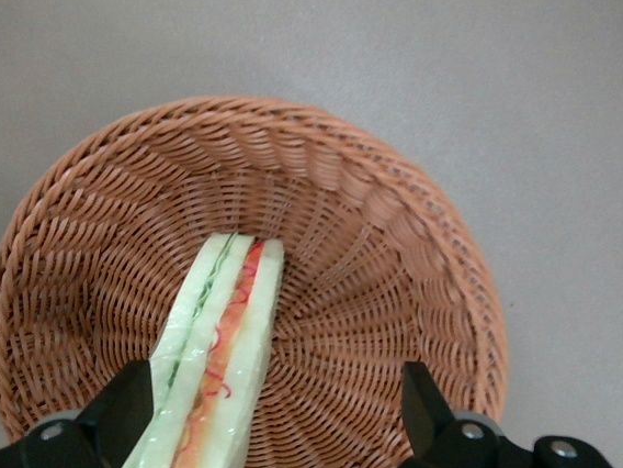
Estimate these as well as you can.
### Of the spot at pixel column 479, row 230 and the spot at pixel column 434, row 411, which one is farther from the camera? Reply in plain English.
Looks like the spot at pixel column 479, row 230.

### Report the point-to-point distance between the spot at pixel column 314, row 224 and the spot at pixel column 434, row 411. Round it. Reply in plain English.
About 6 in, straight-line.

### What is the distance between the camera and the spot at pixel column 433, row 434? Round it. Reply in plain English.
4 in from the camera.

